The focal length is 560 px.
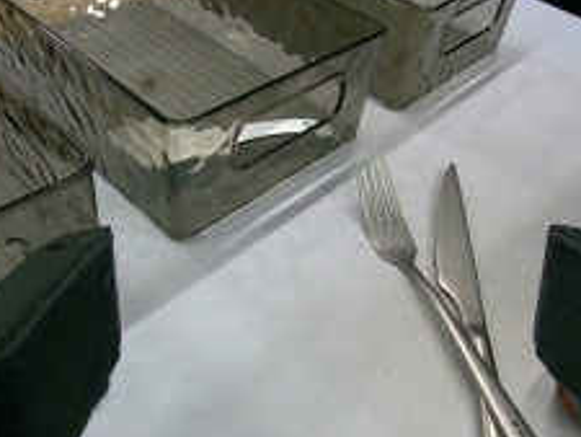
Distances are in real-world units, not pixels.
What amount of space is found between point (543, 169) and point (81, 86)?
0.286m

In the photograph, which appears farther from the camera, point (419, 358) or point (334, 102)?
point (334, 102)

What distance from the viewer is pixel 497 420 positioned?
0.778ft

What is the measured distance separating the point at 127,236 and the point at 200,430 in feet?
0.365

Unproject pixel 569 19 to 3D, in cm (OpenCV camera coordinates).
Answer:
(26.8, -19.1, 53.8)

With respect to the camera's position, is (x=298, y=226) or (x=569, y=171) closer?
(x=298, y=226)

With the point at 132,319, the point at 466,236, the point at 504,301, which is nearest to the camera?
the point at 132,319

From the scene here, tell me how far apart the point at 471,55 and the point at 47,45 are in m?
0.305

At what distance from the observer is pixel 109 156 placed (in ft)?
0.964

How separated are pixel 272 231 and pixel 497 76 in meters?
0.254

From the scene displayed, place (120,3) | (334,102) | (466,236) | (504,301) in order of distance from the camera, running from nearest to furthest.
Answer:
1. (504,301)
2. (466,236)
3. (334,102)
4. (120,3)

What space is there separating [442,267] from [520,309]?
4.3 centimetres

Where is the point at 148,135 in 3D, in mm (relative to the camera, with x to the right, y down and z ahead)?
(-64, -37, 252)

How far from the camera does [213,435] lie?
0.732ft

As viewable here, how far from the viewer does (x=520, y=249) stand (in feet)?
1.029

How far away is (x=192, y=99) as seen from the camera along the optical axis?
14.81 inches

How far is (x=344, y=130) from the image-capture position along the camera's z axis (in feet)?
1.136

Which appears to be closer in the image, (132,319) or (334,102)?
(132,319)

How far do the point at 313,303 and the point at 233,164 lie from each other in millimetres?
79

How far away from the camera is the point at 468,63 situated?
44.0cm

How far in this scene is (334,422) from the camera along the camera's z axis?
0.763ft

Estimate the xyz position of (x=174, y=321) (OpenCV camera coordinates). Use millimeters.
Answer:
(-54, 48, 258)

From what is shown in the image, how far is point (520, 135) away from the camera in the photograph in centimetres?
39.1
